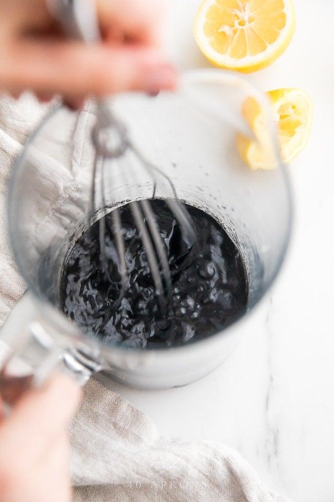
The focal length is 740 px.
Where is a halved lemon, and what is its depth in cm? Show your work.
Pixel: (287, 128)
Edges: (246, 163), (306, 92)
Apparent size = √((306 − 246)² + (163 − 92)²) = 93 px
Real size ≈ 5.5 cm
Depth = focal length × real size / apparent size = 740 × 5.5 / 93 = 43.8 cm
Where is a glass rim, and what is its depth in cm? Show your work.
Pixel: (183, 82)
Edges: (41, 305), (267, 108)
Apparent size = √((267 − 41)² + (305 − 108)²) = 300 px
Real size ≈ 13.4 cm
Depth = focal length × real size / apparent size = 740 × 13.4 / 300 = 33.1 cm
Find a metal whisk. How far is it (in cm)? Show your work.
Pixel: (140, 209)
Edges: (100, 101), (166, 311)
Apparent size = √((166 − 100)² + (311 − 101)²) = 220 px
Real size ≈ 11.8 cm
Depth = focal length × real size / apparent size = 740 × 11.8 / 220 = 39.7 cm
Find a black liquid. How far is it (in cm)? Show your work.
Pixel: (140, 303)
Edges: (60, 290), (245, 277)
Apparent size = √((245 − 60)² + (290 − 277)²) = 185 px
Real size ≈ 9.7 cm
Depth = focal length × real size / apparent size = 740 × 9.7 / 185 = 38.8 cm
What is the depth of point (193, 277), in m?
0.394
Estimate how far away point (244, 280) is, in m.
0.392
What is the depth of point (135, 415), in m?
0.405
